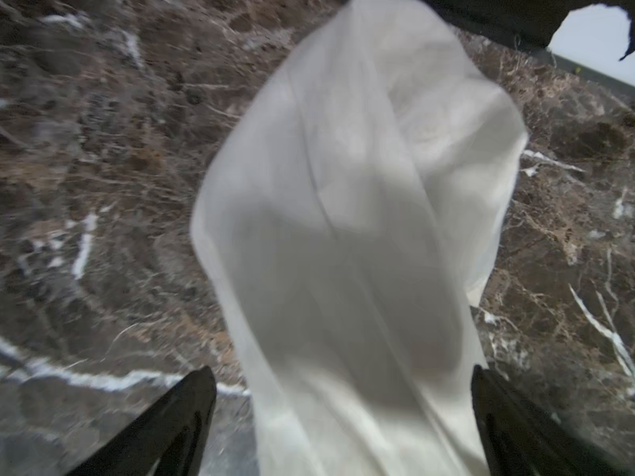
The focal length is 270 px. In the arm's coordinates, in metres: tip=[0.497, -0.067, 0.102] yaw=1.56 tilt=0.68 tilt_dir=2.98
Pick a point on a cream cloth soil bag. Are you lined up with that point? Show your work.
Cream cloth soil bag: at (357, 187)
Spot straight below the gripper: (338, 372)
Error right in the image: about 0.003 m
Error up in the image: about 0.062 m
Image right, in the arm's axes = (cos(yaw), sin(yaw)) = (cos(1.56), sin(1.56)) = (0.011, 1.000)
Image up, in the arm's axes = (-sin(yaw), cos(yaw)) = (-1.000, 0.011)
Move = error right * image right + error up * image up = 0.003 * (0.011, 1.000) + 0.062 * (-1.000, 0.011) = (-0.062, 0.004) m
Target = tip + move = (0.497, -0.067) + (-0.062, 0.004) = (0.435, -0.063) m
Distance to move = sqrt((-0.062)^2 + 0.004^2) = 0.062 m
Lined up (within 0.02 m)? 0.062 >= 0.02, so no
